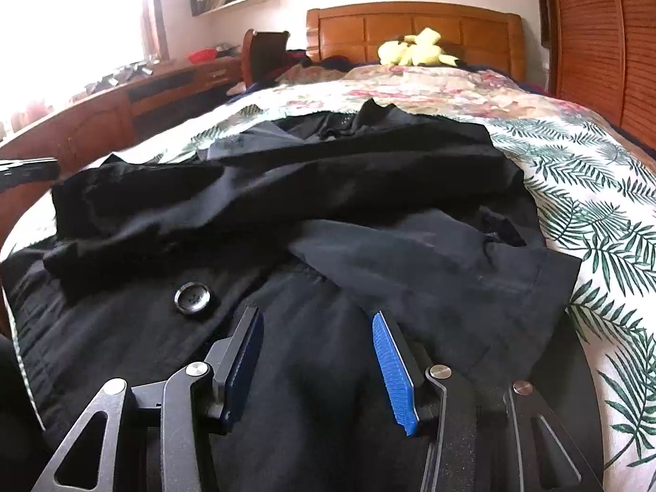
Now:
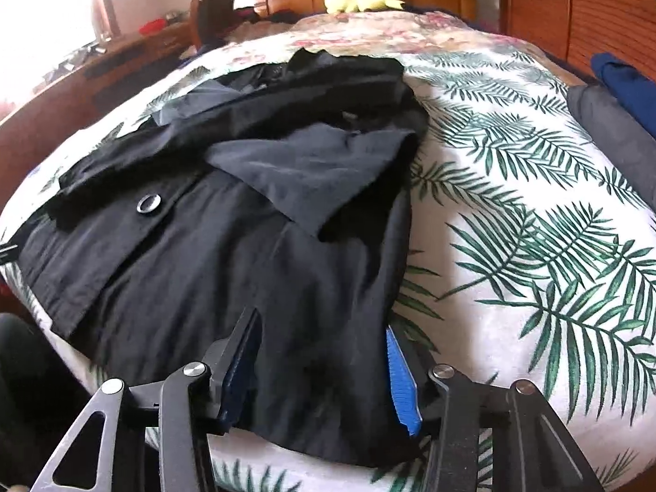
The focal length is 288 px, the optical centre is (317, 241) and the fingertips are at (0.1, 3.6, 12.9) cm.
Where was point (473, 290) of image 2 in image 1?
[626, 455]
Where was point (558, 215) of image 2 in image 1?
out of view
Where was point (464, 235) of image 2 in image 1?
[615, 386]
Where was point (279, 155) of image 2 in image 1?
[404, 264]
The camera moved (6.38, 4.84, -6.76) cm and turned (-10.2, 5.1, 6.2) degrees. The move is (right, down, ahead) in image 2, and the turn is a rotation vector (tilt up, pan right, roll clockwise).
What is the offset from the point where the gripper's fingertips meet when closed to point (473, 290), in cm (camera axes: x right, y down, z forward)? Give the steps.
In image 1: (626, 455)
Lens distortion: too large to triangulate
Depth ≈ 13.8 cm
Right of the camera ≈ 8.4 cm
Down from the camera ≈ 2.7 cm
Offset = (right, down, depth) − fingertips = (8.4, 2.7, 13.8) − (0.1, 3.6, 12.9) = (8.3, -0.9, 0.9) cm
If I closed now, would that point be between the fingertips? no
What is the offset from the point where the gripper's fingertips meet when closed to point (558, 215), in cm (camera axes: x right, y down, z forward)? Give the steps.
In image 1: out of view, so can't triangulate
Depth ≈ 16.7 cm
Right of the camera ≈ 18.9 cm
Down from the camera ≈ -2.0 cm
Offset = (right, down, depth) − fingertips = (18.9, -2.0, 16.7) − (0.1, 3.6, 12.9) = (18.8, -5.6, 3.8) cm
If I closed now, would that point be between the fingertips? no
